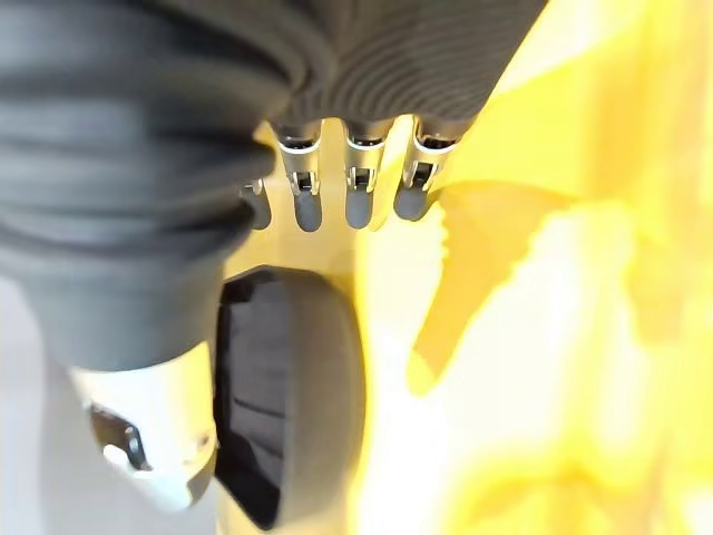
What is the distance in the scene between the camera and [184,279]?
6.6 cm

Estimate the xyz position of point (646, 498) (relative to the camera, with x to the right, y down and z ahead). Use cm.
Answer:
(10.1, 7.1, 11.5)

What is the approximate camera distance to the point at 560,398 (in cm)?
12.9

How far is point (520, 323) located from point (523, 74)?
0.10 m

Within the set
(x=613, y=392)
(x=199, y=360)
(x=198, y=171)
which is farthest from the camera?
(x=613, y=392)

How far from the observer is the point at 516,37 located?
0.213 feet

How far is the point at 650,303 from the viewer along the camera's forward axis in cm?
10.8

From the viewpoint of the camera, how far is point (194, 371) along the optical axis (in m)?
0.08

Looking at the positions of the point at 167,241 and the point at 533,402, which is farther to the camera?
the point at 533,402

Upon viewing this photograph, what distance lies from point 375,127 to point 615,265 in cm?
9.0

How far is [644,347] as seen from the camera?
110 mm

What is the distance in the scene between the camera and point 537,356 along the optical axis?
133 mm

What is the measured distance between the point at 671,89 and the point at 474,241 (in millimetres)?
75

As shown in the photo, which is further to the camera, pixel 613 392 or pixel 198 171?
pixel 613 392

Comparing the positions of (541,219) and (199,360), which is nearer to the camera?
(199,360)

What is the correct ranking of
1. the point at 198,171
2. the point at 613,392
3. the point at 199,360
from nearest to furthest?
the point at 198,171 → the point at 199,360 → the point at 613,392

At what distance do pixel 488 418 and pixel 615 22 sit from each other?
0.15m

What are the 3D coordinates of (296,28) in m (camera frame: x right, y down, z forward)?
(-0.006, -0.037, 0.051)

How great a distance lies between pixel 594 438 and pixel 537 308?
0.157 feet

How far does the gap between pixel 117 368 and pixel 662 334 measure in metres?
0.15

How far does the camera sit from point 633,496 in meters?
0.12

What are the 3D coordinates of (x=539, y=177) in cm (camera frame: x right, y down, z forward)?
(7.4, -3.9, 13.0)

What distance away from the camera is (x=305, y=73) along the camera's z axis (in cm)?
6.1
